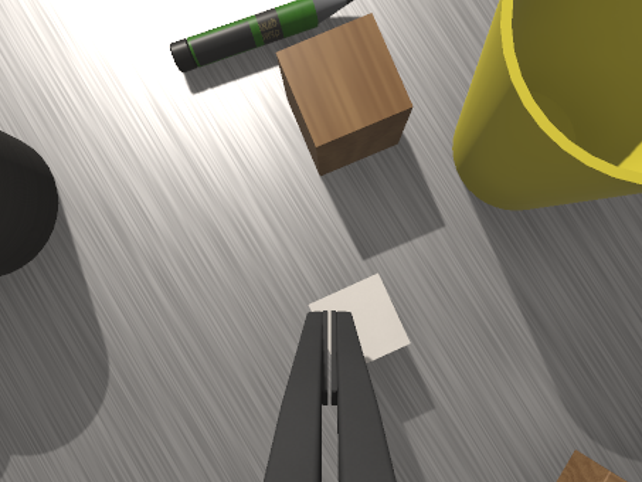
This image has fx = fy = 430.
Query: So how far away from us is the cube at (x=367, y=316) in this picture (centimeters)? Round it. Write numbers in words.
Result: Eighteen centimetres.
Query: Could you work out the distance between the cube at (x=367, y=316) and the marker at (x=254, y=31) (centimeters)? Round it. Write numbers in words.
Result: Fourteen centimetres.
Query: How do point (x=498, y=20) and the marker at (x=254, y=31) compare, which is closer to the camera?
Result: Point (x=498, y=20).
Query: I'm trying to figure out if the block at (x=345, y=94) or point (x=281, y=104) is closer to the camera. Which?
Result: The block at (x=345, y=94).
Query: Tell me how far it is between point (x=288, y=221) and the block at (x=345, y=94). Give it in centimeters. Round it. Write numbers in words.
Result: Seven centimetres.
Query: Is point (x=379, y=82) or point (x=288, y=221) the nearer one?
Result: Point (x=379, y=82).
